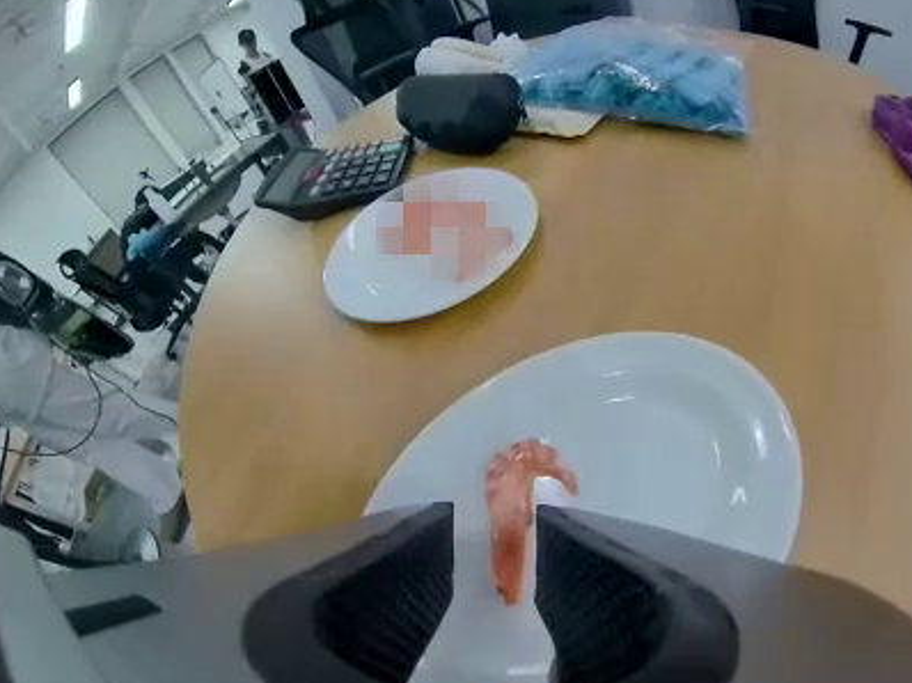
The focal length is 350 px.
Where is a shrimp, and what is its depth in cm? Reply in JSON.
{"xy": [523, 461], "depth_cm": 12.5}
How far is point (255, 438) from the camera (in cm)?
17.4
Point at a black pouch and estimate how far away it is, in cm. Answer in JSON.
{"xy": [457, 113], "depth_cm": 25.5}
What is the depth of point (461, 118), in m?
0.252
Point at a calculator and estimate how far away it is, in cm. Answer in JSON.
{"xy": [315, 184], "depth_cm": 29.4}
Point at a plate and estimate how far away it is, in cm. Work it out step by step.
Pixel: (443, 237)
Endpoints: (326, 295), (529, 193)
Size in pixels = sqrt((529 - 326)^2 + (295 - 193)^2) = 227 px
Real size ≈ 15.1 cm
Depth = focal length * real size / size in pixels = 350 * 15.1 / 227 = 23.3 cm
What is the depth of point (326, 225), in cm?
28.9
